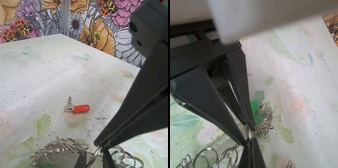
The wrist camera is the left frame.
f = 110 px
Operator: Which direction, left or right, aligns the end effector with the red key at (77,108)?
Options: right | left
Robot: left
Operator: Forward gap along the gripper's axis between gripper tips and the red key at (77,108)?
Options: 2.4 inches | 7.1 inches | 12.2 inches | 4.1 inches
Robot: 7.1 inches
